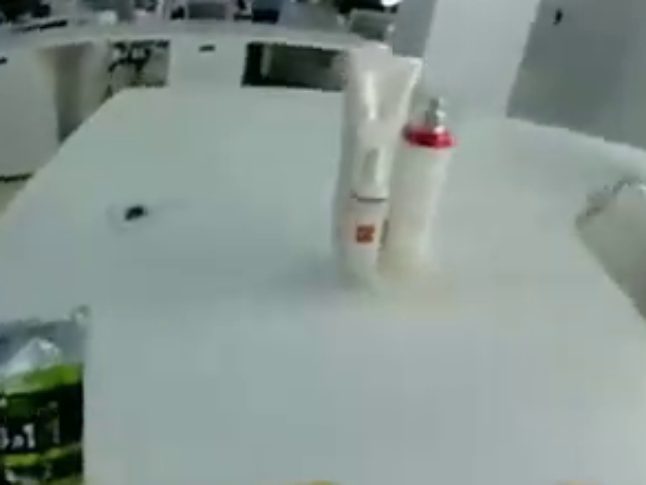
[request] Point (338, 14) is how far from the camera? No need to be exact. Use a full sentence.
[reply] In camera coordinates, point (338, 14) has a depth of 149 in.
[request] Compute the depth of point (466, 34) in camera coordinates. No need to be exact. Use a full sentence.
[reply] The range from the camera to point (466, 34) is 96 in.
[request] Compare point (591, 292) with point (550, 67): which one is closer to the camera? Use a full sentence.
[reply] For point (591, 292) versus point (550, 67), closer to the camera is point (591, 292).
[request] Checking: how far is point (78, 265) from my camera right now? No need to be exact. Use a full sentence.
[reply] Point (78, 265) is at a depth of 15 in.
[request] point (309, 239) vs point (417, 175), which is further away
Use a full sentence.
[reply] Comparing how far point (309, 239) and point (417, 175) are from the camera, the farther is point (309, 239).
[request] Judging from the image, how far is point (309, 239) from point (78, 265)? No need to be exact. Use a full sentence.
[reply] Measured point to point, point (309, 239) and point (78, 265) are 9 in apart.
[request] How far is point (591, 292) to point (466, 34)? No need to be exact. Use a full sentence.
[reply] The vector from point (591, 292) to point (466, 34) has a length of 96 in.
